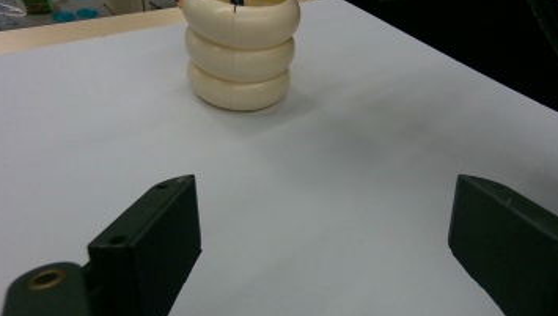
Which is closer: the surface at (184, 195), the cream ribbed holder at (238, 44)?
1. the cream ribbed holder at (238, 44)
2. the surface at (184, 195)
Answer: 2
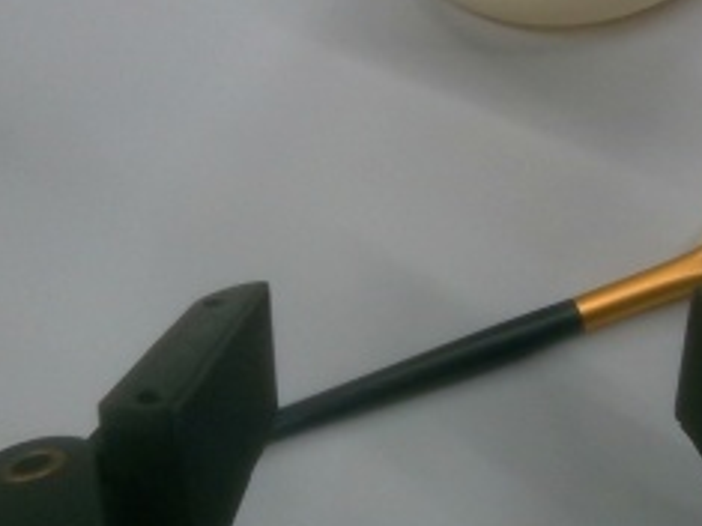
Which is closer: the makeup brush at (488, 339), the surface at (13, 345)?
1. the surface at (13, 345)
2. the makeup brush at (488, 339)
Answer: 2
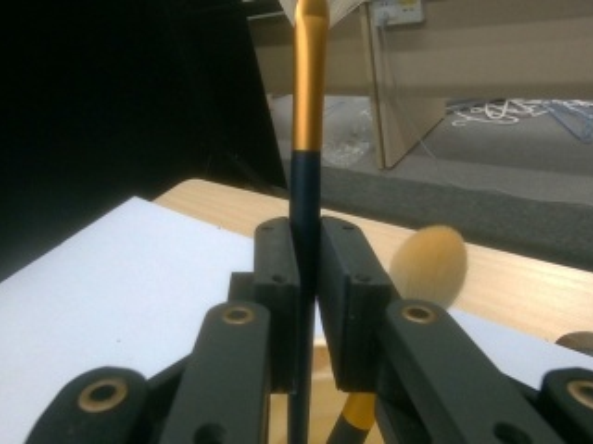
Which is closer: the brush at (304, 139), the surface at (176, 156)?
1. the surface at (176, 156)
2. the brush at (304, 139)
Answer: 2
